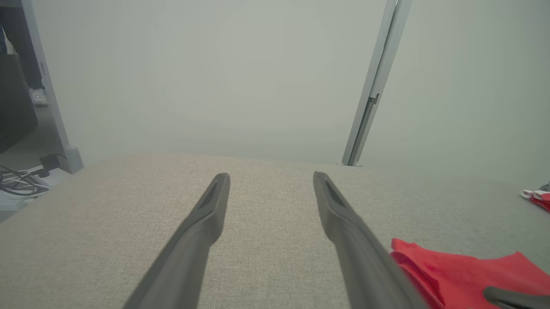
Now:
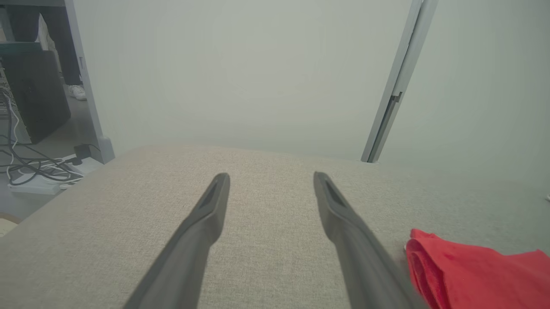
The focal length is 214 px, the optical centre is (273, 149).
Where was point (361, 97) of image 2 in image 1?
[339, 100]
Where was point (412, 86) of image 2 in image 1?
[389, 88]
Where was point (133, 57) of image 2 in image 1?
[99, 60]
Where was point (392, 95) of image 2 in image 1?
[370, 97]
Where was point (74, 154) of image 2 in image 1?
[41, 166]
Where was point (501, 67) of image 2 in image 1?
[473, 68]
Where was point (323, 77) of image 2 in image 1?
[302, 80]
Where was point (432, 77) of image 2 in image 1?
[408, 79]
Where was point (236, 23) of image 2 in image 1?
[209, 25]
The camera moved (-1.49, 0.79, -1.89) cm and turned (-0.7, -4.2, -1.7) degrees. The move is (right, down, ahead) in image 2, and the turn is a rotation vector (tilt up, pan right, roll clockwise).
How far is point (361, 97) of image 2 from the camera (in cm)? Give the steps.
Same point in image 1: (339, 100)
Lens distortion: small
Without the rotation = (339, 100) rotated by (0.7, 4.2, 1.7) degrees = (358, 98)
Parallax in x = 358 - 361 = -3 px, too small to triangulate
Estimated depth ≈ 68.8 cm
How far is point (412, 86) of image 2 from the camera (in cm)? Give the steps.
Same point in image 1: (389, 88)
Lens distortion: small
Without the rotation = (389, 88) rotated by (0.7, 4.2, 1.7) degrees = (413, 86)
Parallax in x = 413 - 412 = 1 px, too small to triangulate
Estimated depth ≈ 68.2 cm
